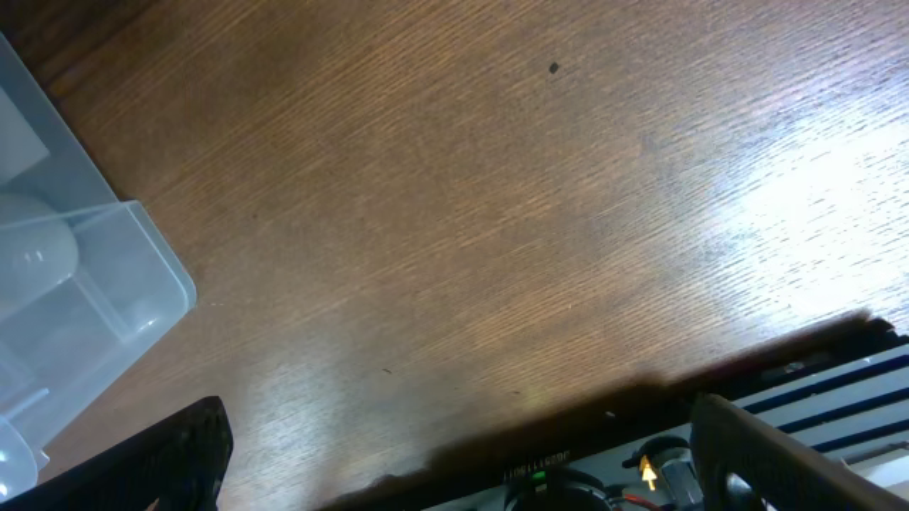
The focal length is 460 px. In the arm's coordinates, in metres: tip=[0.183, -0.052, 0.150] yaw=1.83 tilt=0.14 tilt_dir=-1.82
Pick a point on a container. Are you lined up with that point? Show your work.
Container: pixel (95, 283)
Spot straight below the gripper: (489, 213)
Offset right in the picture ≈ -0.251 m
Offset up in the picture ≈ -0.057 m
Picture right, in the arm's axes = (cos(yaw), sin(yaw)) = (cos(1.83), sin(1.83)) = (-0.256, 0.967)
Picture up, in the arm's axes = (-sin(yaw), cos(yaw)) = (-0.967, -0.256)
Move = offset right × picture right + offset up × picture up = -0.251 × (-0.256, 0.967) + (-0.057) × (-0.967, -0.256) = (0.119, -0.228) m
New position = tip + move = (0.183, -0.052) + (0.119, -0.228) = (0.302, -0.280) m
Length of the move = √(0.119² + (-0.228)²) = 0.257 m
Lined up (within 0.02 m)? 0.257 ≥ 0.02, so no
